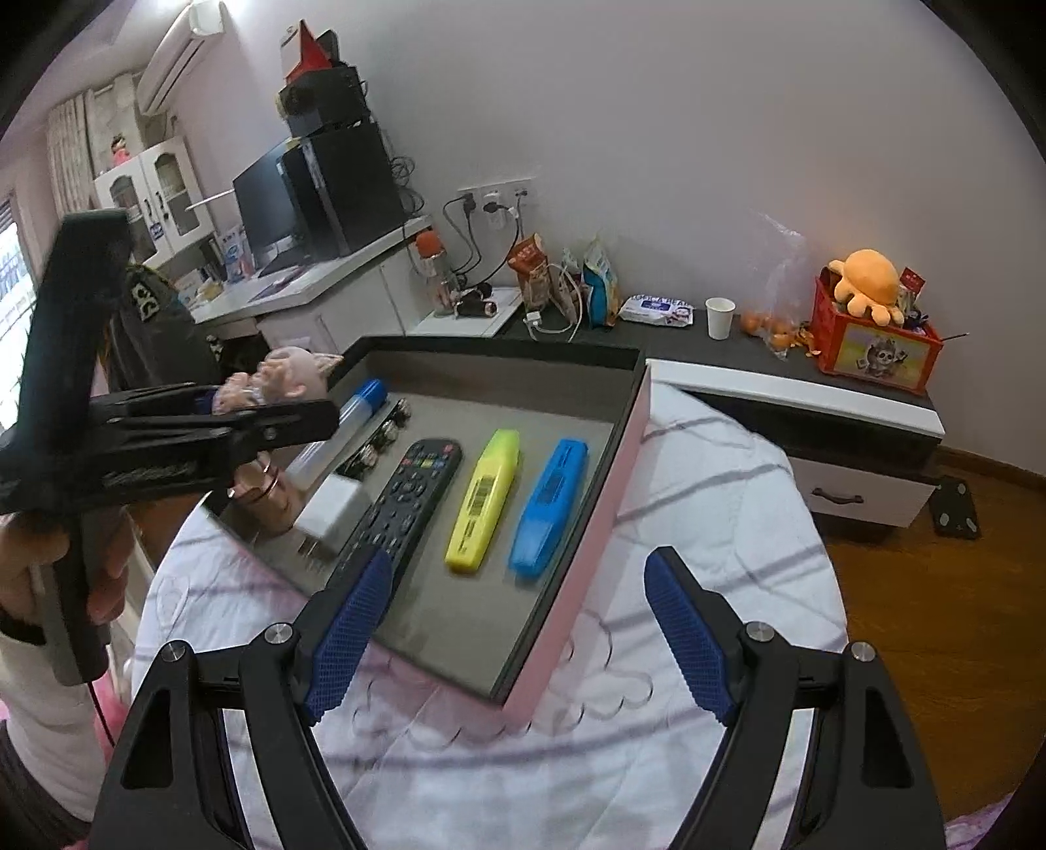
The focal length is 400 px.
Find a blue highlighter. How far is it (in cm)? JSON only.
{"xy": [550, 507], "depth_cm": 23.2}
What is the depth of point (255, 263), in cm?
145.3
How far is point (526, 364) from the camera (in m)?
0.311
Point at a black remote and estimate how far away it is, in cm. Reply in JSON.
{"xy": [403, 504], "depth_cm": 25.9}
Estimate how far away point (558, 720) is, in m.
0.161
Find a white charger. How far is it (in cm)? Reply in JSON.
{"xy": [331, 514], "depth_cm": 25.5}
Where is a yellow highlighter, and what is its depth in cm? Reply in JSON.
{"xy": [484, 501], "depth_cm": 24.6}
